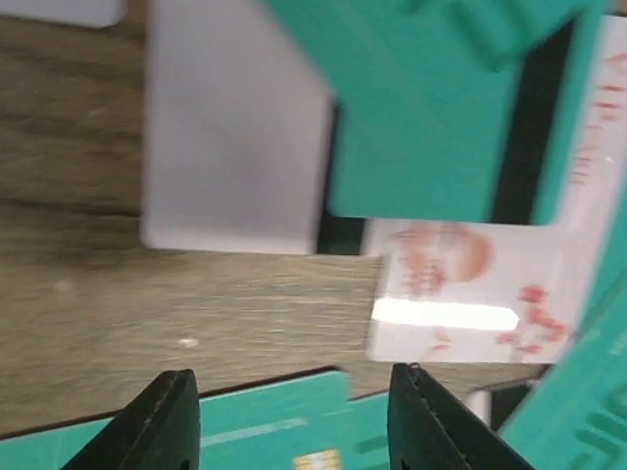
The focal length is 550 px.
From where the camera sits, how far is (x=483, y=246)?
0.131 m

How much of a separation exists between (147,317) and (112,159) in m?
0.037

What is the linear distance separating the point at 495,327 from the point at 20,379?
0.114 metres

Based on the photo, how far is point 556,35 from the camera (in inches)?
4.51

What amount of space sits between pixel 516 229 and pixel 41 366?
114mm

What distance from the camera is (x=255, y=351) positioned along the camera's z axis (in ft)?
0.430

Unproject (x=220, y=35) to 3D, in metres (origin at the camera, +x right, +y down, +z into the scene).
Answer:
(-0.018, -0.038, 0.103)

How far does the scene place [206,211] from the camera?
11.6 cm

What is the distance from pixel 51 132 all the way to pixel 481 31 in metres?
0.089

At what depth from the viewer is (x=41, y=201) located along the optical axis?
10.9 centimetres

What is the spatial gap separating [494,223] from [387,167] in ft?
0.099

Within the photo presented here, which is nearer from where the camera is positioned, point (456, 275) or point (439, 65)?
point (439, 65)

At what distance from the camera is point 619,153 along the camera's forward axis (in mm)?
128

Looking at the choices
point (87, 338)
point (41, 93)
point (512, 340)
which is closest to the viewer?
point (41, 93)

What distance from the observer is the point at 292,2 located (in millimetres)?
103

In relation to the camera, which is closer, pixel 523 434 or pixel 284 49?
pixel 284 49

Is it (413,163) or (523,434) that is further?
(523,434)

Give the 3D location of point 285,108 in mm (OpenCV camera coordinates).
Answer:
(-6, -26, 110)

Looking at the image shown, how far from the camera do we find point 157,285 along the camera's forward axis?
120mm

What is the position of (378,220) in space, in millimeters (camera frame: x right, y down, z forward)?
(14, -3, 124)

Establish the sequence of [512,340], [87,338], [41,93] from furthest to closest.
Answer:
[512,340]
[87,338]
[41,93]

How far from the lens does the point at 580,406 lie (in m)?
0.156

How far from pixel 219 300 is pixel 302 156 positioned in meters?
0.038
